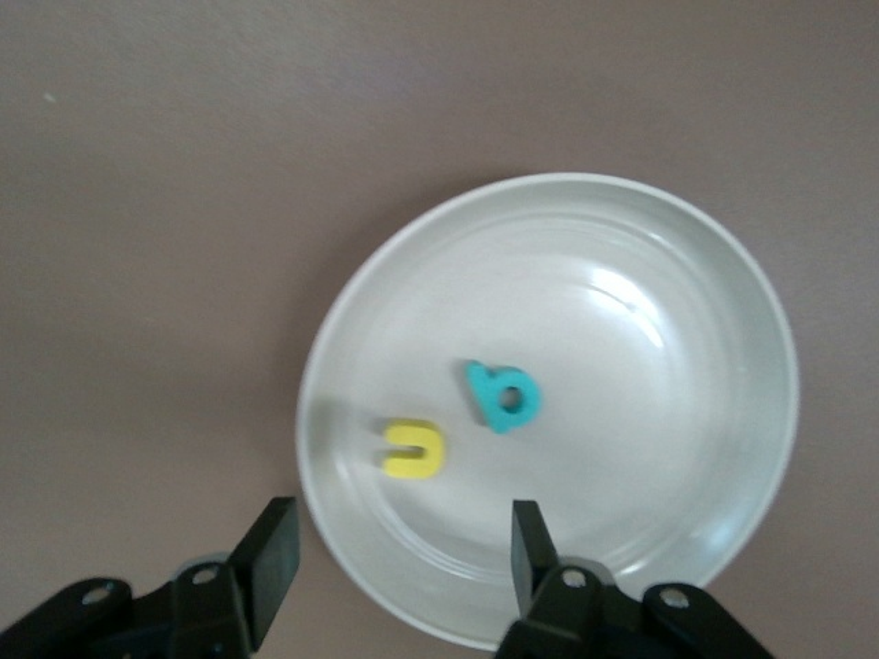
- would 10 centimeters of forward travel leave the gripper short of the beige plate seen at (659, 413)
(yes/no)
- no
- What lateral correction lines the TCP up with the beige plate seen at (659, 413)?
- Something like 0.105 meters right.
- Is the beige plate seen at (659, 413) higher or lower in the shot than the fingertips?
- In the shot, the beige plate seen at (659, 413) appears higher than the fingertips.
